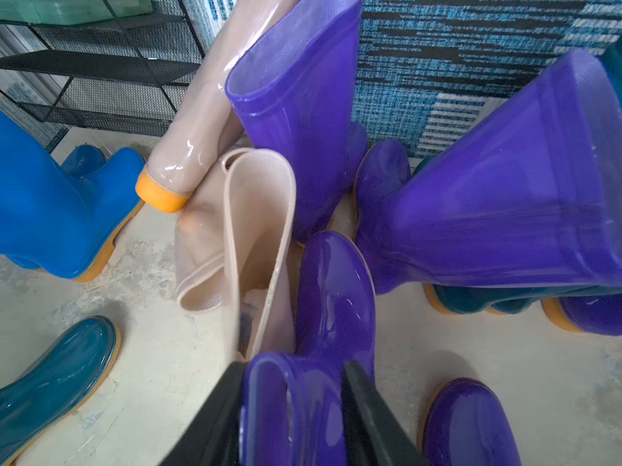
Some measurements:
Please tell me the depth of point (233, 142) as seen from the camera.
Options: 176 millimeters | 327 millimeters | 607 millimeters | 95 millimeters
327 millimeters

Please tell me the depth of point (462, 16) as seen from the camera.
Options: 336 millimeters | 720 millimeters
336 millimeters

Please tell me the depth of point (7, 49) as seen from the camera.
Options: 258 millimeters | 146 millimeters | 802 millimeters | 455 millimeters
455 millimeters

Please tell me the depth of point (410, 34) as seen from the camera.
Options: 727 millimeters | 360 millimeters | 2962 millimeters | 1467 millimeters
360 millimeters

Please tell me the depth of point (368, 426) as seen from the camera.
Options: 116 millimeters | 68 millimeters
68 millimeters

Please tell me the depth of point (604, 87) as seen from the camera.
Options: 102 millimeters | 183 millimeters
183 millimeters

